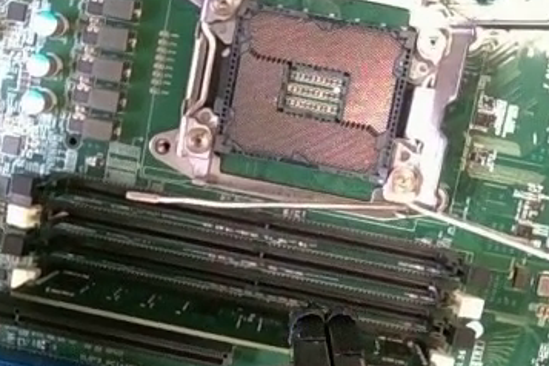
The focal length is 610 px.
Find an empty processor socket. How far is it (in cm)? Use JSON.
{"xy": [303, 94], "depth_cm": 20.4}
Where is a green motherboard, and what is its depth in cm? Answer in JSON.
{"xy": [526, 134], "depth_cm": 20.2}
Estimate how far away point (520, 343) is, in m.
0.208
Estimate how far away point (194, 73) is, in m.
0.201
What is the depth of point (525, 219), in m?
0.204
